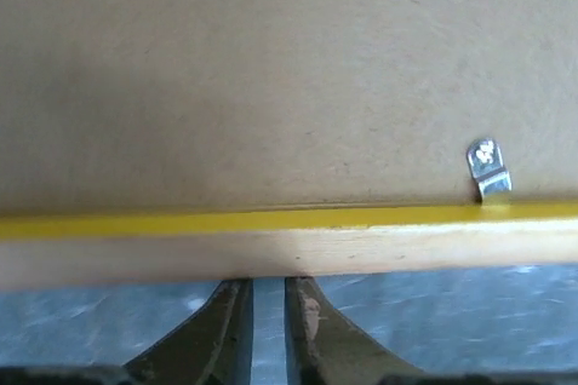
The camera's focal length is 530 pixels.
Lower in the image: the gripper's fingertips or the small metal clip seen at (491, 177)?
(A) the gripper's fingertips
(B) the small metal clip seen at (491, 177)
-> A
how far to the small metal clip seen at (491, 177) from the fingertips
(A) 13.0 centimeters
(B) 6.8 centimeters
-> B
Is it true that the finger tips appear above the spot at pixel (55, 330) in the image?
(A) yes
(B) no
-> A
